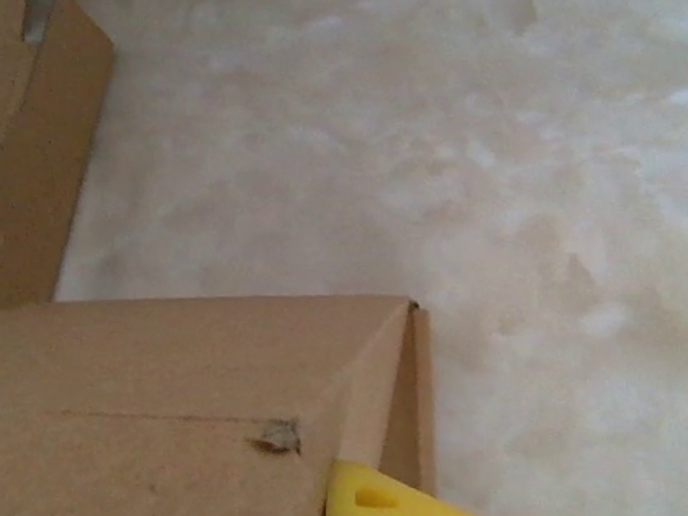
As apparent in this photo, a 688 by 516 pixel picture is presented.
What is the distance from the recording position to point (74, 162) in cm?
28.3

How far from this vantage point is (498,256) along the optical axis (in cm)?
25.5

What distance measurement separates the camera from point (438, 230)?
0.858 feet

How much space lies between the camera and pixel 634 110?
0.258m

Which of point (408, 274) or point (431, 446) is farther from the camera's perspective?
point (408, 274)

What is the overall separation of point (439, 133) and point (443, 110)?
1.0cm

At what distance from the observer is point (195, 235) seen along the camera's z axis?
10.98 inches

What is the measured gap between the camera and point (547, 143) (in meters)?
0.261

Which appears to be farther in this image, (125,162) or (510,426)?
(125,162)

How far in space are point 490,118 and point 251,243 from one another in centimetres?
11.1

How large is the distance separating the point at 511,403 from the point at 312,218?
0.352 feet

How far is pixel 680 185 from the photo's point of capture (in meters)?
0.249

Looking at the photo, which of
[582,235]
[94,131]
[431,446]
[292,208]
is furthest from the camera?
[94,131]

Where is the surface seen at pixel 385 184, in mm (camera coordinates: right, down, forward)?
(17, -30, 269)

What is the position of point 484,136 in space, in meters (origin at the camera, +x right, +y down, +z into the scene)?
(0.057, -0.049, 0.266)

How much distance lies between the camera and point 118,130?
29.6 cm

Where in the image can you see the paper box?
[56, 466]

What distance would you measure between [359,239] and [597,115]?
106mm
